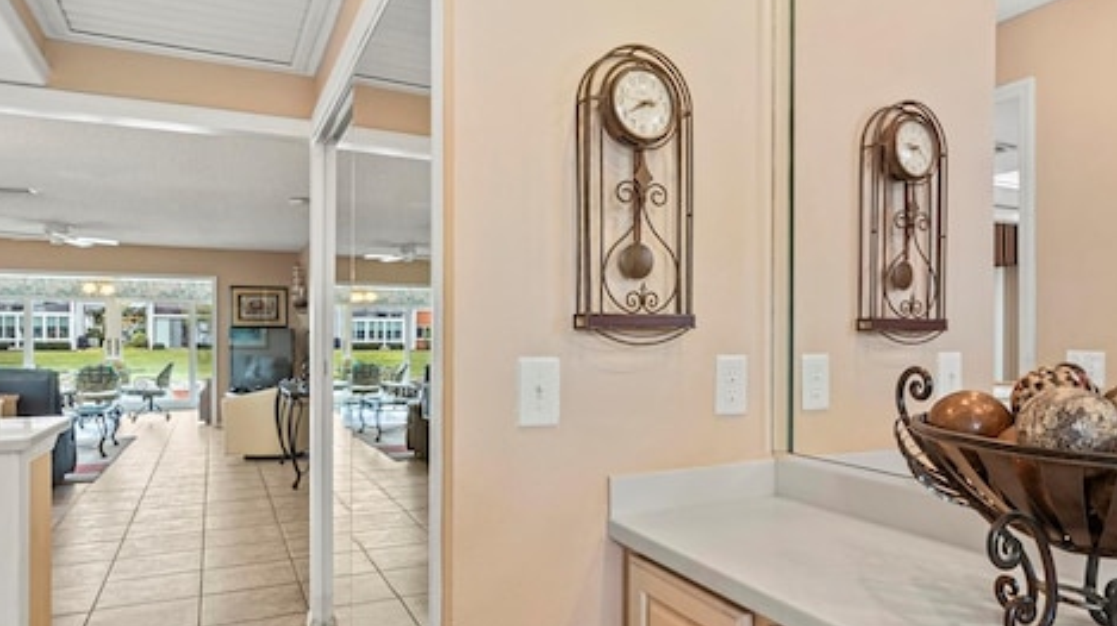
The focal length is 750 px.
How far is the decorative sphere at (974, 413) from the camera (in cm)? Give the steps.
Edge pixels: (929, 409), (1013, 423)
Actual size ~ 10.4 cm
Apparent size = sqrt((1013 - 929)**2 + (423 - 409)**2) = 85 px
Depth = focal length * actual size / apparent size = 750 * 10.4 / 85 = 91.8 cm
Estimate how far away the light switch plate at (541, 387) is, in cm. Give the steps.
Edge pixels: (539, 356), (538, 427)
Actual size ~ 12.9 cm
Apparent size = sqrt((539 - 538)**2 + (427 - 356)**2) = 71 px
Depth = focal length * actual size / apparent size = 750 * 12.9 / 71 = 136.3 cm
